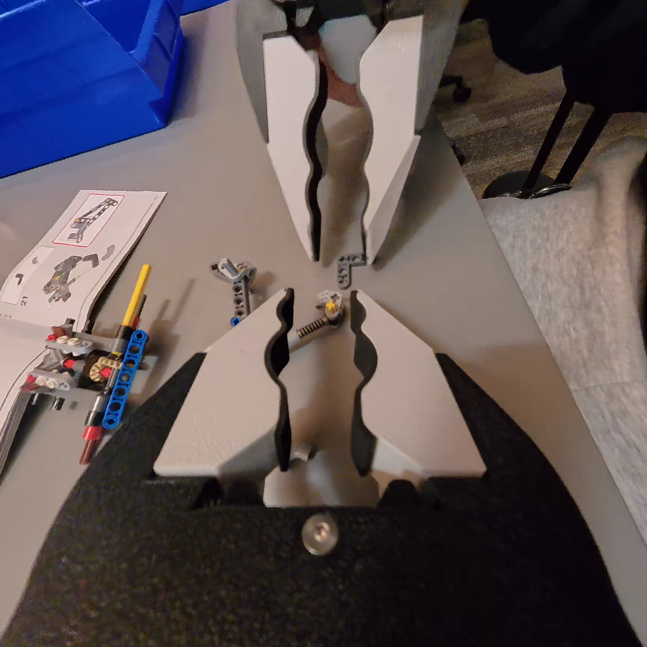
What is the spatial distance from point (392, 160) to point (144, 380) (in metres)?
0.187

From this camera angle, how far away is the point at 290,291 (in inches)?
5.61

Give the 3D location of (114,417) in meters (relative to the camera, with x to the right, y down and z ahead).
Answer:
(-0.113, 0.051, 0.164)

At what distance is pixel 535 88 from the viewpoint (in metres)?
1.258

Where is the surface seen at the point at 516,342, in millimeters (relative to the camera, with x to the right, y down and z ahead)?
(96, 10, 150)

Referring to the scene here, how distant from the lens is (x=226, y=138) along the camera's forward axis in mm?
275

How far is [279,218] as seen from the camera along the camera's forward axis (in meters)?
0.220

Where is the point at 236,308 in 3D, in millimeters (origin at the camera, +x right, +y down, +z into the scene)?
(-50, -9, 176)

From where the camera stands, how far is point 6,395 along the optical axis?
0.605 feet

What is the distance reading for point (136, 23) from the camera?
0.365 m

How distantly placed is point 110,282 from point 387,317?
0.222m

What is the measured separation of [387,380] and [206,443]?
49 millimetres

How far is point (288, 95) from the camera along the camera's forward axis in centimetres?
14.2

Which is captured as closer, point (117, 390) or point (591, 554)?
point (591, 554)

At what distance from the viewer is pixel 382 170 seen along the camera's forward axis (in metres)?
0.144

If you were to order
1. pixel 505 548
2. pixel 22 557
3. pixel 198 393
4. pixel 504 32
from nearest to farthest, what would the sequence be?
pixel 505 548, pixel 198 393, pixel 22 557, pixel 504 32

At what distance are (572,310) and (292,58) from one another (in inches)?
9.02

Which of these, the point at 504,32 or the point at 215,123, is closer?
the point at 504,32

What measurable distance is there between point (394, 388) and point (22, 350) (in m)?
0.250

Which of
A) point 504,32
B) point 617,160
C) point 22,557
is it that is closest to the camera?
point 22,557

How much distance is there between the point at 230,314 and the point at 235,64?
0.303 meters

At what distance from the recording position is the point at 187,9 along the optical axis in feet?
1.548
